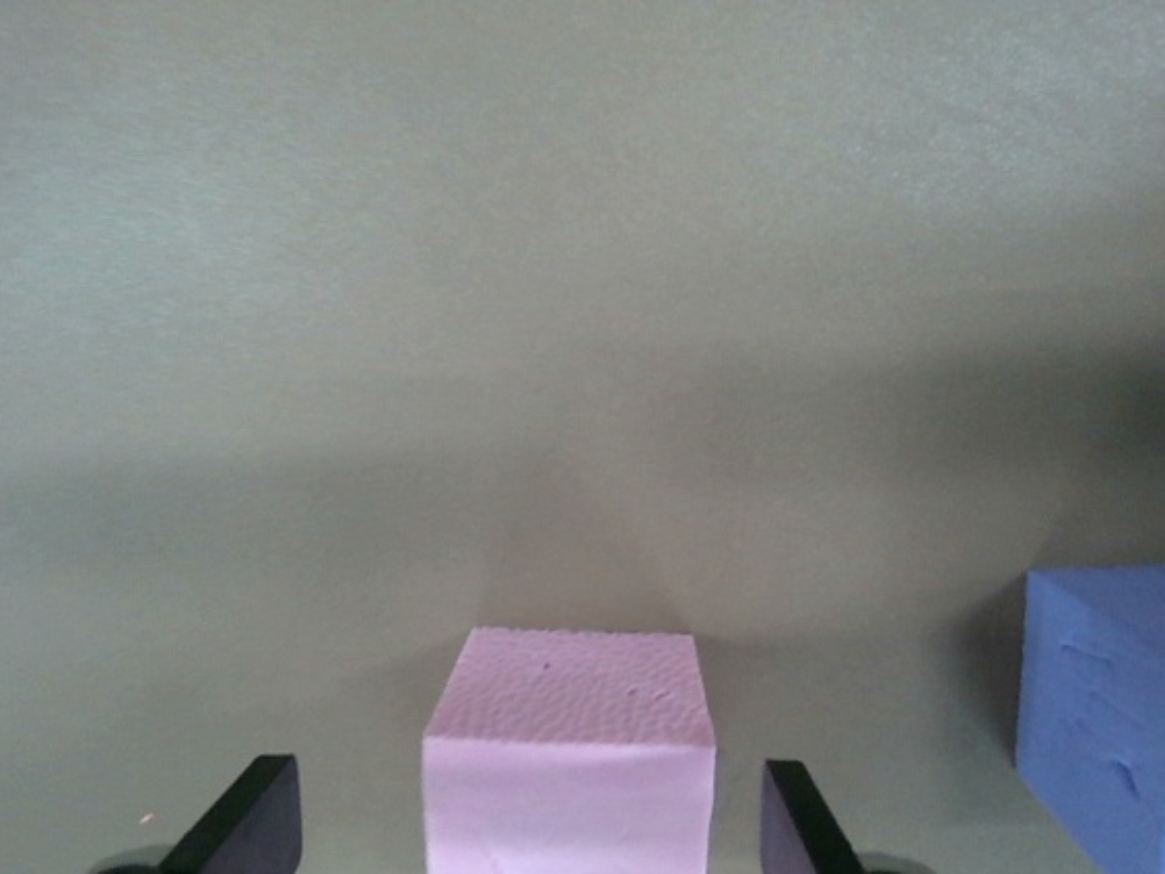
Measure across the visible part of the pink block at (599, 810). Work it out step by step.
Real size ≈ 5.7 cm
Opposite edges: (426, 806), (710, 813)
Size in pixels = sqrt((710 - 426)^2 + (813 - 806)^2) = 284 px
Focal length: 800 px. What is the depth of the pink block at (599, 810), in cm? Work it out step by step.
Distance = focal length * real size / size in pixels = 800 * 5.7 / 284 = 16.1 cm
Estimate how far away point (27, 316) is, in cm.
20.2
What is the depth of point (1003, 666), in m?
0.209
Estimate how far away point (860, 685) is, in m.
0.213
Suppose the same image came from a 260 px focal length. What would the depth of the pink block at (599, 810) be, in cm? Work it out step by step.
Distance = focal length * real size / size in pixels = 260 * 5.7 / 284 = 5.2 cm
